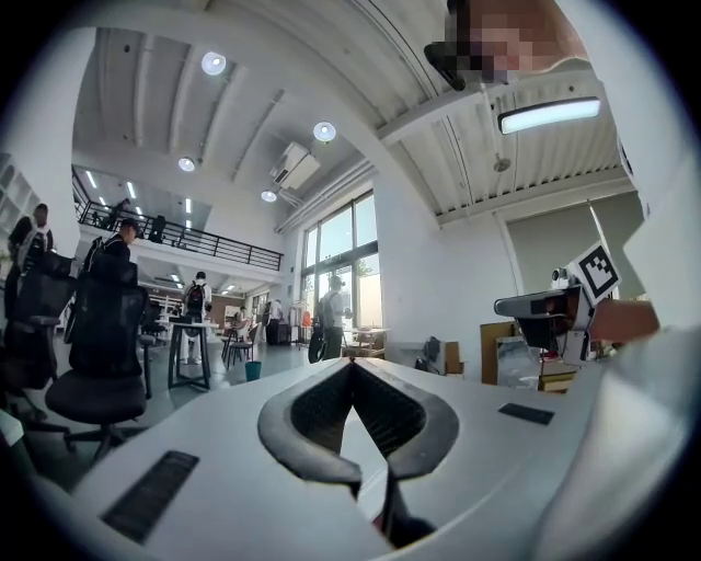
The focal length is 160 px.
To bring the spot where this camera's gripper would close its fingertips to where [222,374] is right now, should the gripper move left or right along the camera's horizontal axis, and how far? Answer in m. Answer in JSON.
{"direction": "left", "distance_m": 1.934}

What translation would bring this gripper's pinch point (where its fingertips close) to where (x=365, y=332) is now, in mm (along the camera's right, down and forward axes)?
(212, 737, 2216)

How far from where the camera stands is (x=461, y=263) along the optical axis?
2499mm

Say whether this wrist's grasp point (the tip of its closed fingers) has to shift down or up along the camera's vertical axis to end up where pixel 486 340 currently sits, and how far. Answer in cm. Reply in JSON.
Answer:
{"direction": "down", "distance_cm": 89.1}

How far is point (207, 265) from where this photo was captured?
4.54 m

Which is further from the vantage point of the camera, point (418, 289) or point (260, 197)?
point (260, 197)

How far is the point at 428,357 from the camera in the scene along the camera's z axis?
234.9 cm

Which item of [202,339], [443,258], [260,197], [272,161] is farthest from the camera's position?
[260,197]

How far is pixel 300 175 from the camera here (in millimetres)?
4740

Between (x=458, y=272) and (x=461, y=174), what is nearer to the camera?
(x=461, y=174)

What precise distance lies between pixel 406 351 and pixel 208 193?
26.457ft

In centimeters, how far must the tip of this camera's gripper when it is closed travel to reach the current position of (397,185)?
215.5

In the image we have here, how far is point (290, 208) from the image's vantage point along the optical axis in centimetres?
725.0

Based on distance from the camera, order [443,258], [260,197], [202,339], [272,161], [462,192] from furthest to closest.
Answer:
[260,197], [272,161], [443,258], [462,192], [202,339]

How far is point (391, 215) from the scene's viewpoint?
360.5 centimetres

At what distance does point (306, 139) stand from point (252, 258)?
4651mm

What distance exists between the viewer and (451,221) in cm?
257.6

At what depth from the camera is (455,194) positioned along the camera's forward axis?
2219mm

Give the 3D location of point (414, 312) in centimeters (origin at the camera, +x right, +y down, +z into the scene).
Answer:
(117.8, 64.0, 289.4)

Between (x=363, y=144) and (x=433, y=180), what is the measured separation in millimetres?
1274

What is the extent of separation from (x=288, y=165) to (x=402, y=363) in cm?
564.1

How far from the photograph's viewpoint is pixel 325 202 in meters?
5.39

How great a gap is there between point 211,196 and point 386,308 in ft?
23.68

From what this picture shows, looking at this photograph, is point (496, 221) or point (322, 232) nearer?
point (496, 221)

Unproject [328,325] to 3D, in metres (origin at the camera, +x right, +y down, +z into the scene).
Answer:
(-0.308, 0.677, 2.272)

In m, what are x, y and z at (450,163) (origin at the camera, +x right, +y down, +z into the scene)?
(1.287, -1.461, 1.693)

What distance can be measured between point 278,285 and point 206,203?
4337 mm
